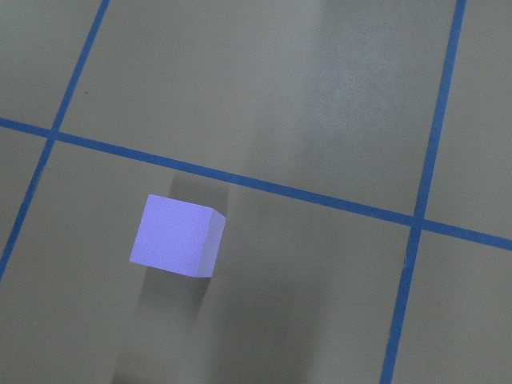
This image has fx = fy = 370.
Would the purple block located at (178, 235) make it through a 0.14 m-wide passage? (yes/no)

Yes.

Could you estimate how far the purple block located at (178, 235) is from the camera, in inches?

12.5 in from the camera.

